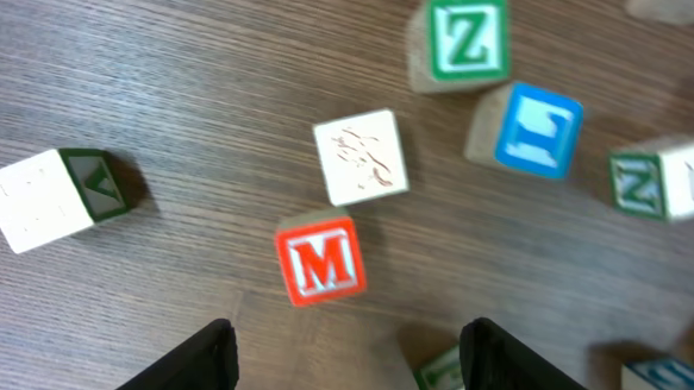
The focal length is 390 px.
Input: What depth would a depth sensor at the camera report for pixel column 631, row 231?
(A) 0.19 meters (B) 0.09 meters (C) 0.02 meters (D) 0.04 meters
Output: A
Input: Could you estimate how far pixel column 150, row 250 is from the camera?
(A) 0.03 meters (B) 0.17 meters (C) 0.10 meters (D) 0.06 meters
Output: B
Input: How far into the scene is pixel column 587, row 368, counting from the camera?
(A) 0.12 meters (B) 0.19 meters (C) 0.47 meters (D) 0.30 meters
Output: B
Input: Report the depth value at pixel column 42, row 203.
(A) 0.14 meters (B) 0.07 meters (C) 0.21 meters (D) 0.10 meters
Output: A
Input: I'm checking: pixel column 248, row 45 further than 0.12 meters from the camera?
(A) Yes (B) No
Output: A
Input: How far away from the viewer does pixel column 637, row 338 sit?
(A) 0.08 meters (B) 0.12 meters (C) 0.19 meters
Output: C
Input: Pixel column 638, row 143 is how far from the camera?
(A) 0.18 meters (B) 0.37 meters
Output: A
